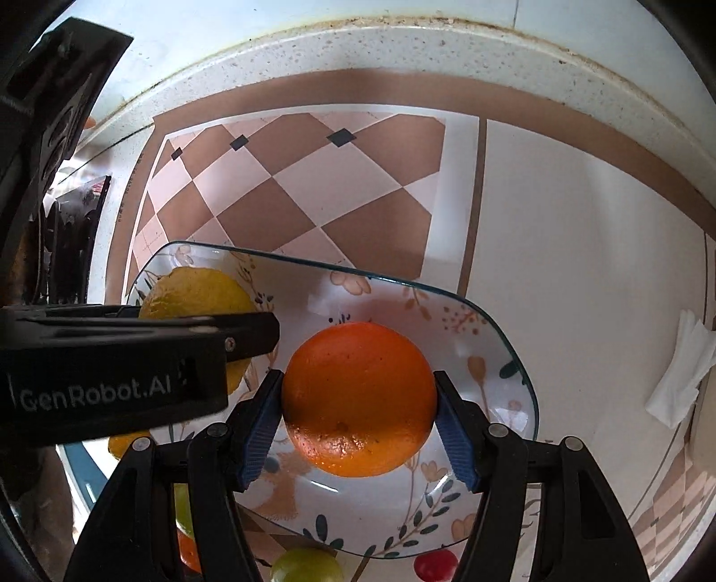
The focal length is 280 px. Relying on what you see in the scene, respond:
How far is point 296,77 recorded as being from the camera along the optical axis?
6.01 inches

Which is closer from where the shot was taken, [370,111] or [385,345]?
[385,345]

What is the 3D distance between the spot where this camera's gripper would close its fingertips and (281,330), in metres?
0.050

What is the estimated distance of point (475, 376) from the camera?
0.114 meters

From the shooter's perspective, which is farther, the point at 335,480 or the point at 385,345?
the point at 335,480

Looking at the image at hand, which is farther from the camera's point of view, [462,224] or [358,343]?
[462,224]

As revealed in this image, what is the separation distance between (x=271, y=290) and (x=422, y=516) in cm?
15.2

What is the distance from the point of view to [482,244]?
0.422 ft

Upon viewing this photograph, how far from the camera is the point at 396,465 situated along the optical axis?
0.297ft

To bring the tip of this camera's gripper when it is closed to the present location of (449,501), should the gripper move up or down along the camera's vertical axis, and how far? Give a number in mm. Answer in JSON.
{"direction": "down", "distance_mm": 70}

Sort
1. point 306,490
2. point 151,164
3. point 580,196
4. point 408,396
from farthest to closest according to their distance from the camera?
point 151,164
point 306,490
point 580,196
point 408,396

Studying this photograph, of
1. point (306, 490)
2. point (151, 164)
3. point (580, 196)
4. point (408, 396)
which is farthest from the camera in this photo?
point (151, 164)

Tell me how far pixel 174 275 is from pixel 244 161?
0.104 metres

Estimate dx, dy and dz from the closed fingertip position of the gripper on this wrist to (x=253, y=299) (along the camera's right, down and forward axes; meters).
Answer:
(-0.059, -0.040, 0.019)

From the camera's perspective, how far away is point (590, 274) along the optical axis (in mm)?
112

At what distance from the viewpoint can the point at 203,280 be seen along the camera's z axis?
0.361 ft

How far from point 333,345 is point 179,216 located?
7.13 inches

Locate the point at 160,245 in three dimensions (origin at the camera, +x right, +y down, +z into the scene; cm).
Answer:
(-16.6, -5.0, 18.8)

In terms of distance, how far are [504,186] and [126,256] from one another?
12.71 inches

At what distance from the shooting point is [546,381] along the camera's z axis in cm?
11.9

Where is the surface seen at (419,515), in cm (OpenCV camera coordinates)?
(3.6, 11.9, 12.1)

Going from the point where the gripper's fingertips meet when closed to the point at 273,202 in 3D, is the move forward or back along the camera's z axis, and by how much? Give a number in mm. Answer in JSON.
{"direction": "forward", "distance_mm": 29}

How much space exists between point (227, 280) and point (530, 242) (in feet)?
0.498

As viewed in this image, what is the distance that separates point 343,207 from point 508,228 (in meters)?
0.090

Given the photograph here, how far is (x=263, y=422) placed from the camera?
3.24 inches

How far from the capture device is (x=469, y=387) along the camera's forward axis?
0.118 m

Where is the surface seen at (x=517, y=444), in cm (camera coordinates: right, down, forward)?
(4.7, 4.1, 6.3)
